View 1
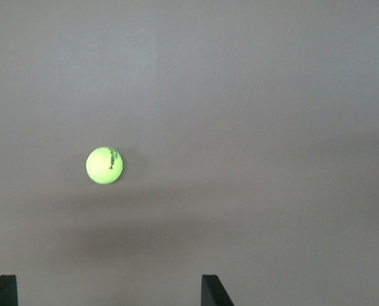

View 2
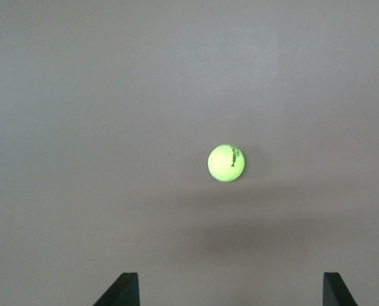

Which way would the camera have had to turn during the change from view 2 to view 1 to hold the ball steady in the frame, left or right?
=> left
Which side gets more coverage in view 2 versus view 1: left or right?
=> left
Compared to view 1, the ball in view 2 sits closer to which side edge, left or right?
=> right
